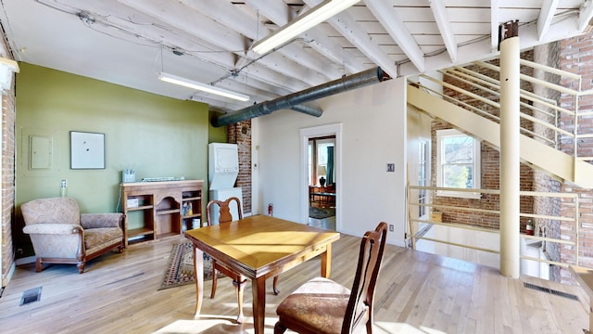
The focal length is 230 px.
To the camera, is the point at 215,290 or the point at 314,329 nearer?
the point at 314,329

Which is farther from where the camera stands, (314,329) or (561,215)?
(561,215)

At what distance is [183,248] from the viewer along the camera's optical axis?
3.70 meters

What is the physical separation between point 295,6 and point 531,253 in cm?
583

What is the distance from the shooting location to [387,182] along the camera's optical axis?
151 inches

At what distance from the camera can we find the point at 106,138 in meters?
3.89

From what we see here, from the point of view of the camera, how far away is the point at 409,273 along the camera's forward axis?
2844mm

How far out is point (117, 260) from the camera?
10.6ft

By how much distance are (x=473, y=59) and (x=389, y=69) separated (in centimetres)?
105

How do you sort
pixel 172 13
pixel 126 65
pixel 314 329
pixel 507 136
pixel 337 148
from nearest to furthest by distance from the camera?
pixel 314 329
pixel 172 13
pixel 507 136
pixel 126 65
pixel 337 148

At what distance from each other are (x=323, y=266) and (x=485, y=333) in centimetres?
134

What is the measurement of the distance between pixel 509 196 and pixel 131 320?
401 cm

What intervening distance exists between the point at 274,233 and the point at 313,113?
3.18 m

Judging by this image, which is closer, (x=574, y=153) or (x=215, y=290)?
(x=215, y=290)

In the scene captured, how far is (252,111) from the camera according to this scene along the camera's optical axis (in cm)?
461

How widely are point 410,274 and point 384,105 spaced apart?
2558 millimetres

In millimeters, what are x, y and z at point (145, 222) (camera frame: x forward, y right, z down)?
(4301, -2794, 1023)

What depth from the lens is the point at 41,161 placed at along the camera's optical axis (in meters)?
3.29

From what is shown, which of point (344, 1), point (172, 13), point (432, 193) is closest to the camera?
point (344, 1)

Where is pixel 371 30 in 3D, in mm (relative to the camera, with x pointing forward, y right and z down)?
(2730, 879, -1610)

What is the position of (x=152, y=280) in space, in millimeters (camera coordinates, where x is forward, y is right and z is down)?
(2674, -1662, 1309)

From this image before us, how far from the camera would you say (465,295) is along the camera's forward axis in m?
2.34

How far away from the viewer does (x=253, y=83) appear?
4.22 m
